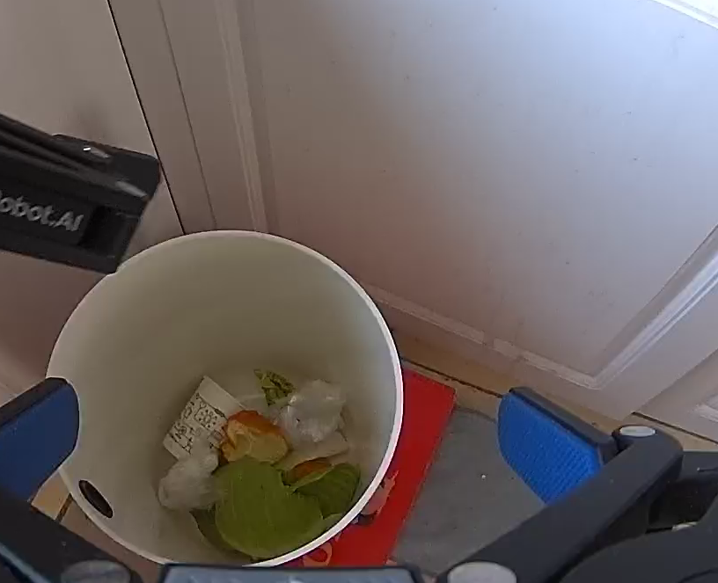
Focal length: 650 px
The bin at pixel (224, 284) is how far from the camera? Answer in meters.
0.524 meters
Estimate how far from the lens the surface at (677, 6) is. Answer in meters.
0.322 meters
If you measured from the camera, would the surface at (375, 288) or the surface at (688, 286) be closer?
the surface at (688, 286)
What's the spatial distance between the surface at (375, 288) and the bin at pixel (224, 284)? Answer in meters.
0.299 meters
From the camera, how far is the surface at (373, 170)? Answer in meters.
0.591 meters
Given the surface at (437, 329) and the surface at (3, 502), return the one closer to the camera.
the surface at (3, 502)
